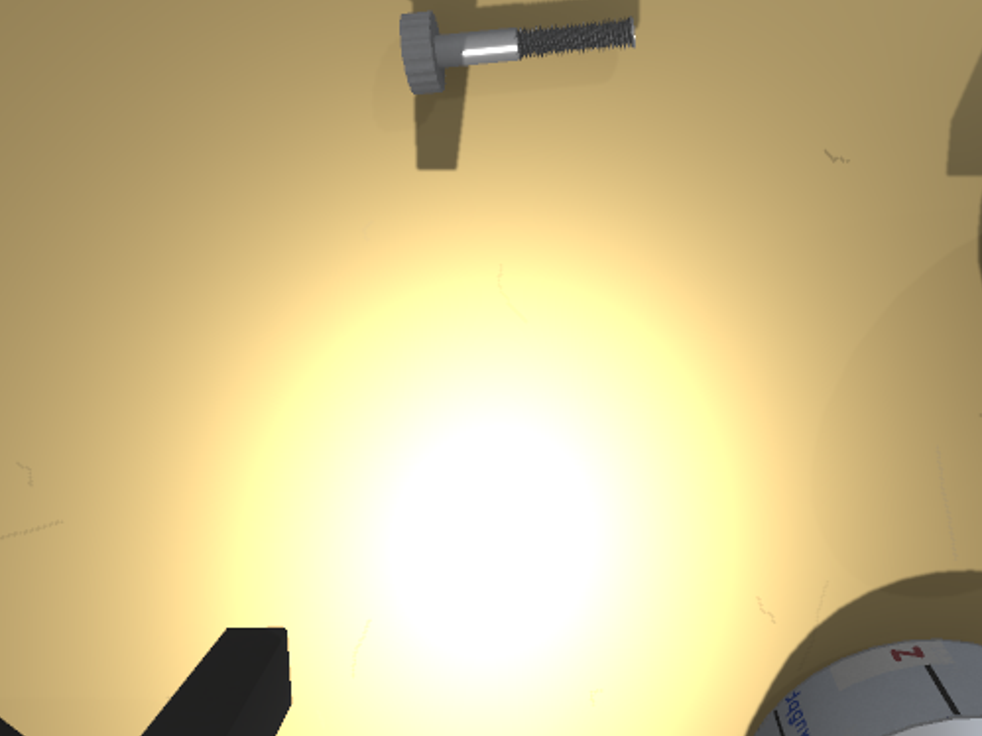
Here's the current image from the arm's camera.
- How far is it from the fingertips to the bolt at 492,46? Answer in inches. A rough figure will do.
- approx. 4 inches
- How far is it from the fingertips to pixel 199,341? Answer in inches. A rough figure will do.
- approx. 5 inches
